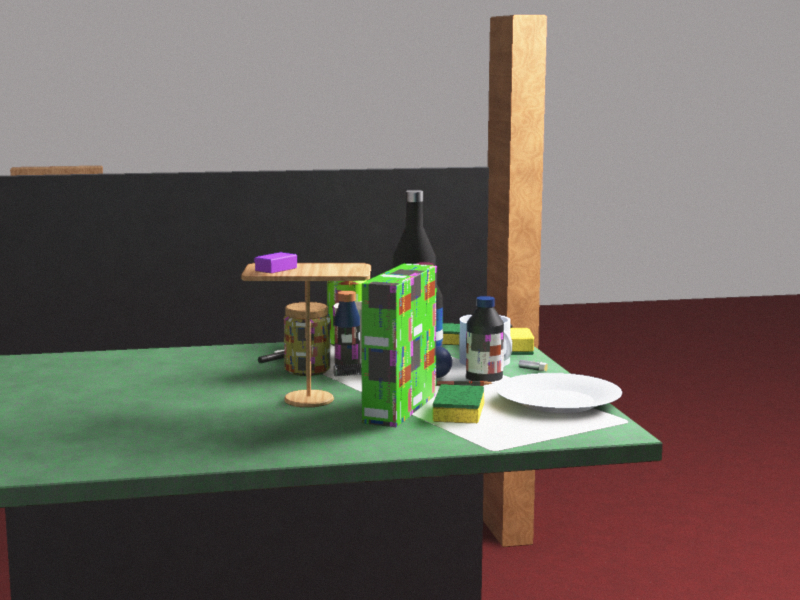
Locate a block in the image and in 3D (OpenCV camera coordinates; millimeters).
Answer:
(275, 262), at (-190, -57, 1891)

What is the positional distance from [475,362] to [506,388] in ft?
0.353

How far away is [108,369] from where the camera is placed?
215.4 centimetres

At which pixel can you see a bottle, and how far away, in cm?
(484, 342), 205.9 cm

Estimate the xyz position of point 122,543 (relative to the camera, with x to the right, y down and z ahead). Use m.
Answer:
(-0.586, 0.514, 2.615)

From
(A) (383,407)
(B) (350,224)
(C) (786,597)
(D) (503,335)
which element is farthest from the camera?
(C) (786,597)

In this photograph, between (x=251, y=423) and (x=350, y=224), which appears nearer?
(x=251, y=423)

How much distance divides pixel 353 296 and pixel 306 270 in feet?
0.667

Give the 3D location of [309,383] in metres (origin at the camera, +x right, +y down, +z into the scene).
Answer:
(-0.143, 0.132, 1.958)

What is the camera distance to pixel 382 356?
1815 mm

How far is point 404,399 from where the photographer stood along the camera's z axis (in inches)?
72.95

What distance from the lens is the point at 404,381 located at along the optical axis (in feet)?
6.060

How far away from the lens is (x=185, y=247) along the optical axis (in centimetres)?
251.8

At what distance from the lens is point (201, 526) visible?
264.4 centimetres

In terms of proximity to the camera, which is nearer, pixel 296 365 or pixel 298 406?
pixel 298 406

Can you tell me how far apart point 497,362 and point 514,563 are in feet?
5.202

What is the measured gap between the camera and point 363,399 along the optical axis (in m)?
1.839

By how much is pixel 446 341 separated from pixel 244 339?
1.587ft

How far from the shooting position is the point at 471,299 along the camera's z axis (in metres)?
2.669
